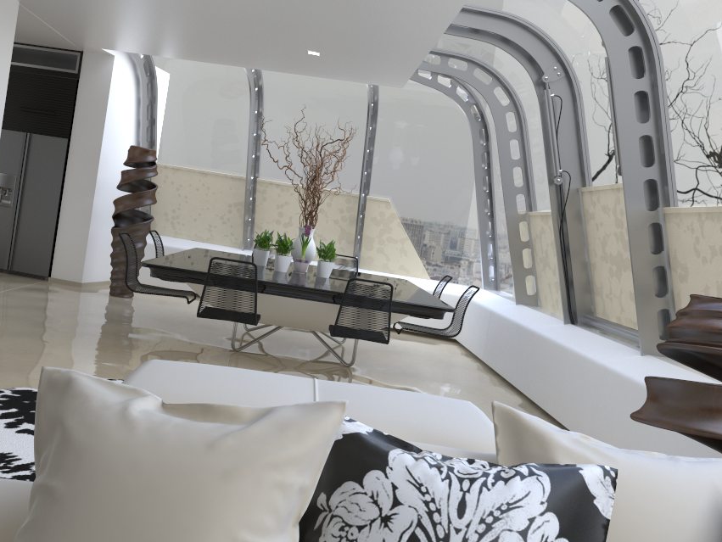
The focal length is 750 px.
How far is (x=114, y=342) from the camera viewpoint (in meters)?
6.43

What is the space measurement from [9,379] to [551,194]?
14.6 ft

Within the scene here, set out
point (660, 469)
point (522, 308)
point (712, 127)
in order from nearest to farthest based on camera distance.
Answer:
1. point (660, 469)
2. point (712, 127)
3. point (522, 308)

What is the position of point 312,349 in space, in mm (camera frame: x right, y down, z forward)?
(-481, 788, 7561)

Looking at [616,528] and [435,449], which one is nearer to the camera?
[616,528]

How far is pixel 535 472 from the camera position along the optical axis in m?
1.35

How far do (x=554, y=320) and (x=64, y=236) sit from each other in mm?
6148

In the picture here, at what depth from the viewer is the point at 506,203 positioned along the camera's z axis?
8.06 meters

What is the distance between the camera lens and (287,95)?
32.5 ft

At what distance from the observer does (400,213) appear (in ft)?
33.1

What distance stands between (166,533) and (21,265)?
368 inches

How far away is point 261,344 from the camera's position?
7.41 m

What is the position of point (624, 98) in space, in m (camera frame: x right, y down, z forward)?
(1.76, -1.15, 4.94)

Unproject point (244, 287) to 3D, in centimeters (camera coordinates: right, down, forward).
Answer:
(-90, 12, 590)

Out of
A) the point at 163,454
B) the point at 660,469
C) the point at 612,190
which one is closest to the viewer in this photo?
the point at 163,454

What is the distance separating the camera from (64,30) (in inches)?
327

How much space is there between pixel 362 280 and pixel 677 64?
255 centimetres

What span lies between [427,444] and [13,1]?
23.5 feet

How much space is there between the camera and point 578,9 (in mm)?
5510

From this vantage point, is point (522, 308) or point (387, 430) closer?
point (387, 430)

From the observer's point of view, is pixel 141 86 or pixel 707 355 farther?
pixel 141 86

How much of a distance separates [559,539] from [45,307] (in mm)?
7252

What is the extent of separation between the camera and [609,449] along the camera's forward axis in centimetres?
153
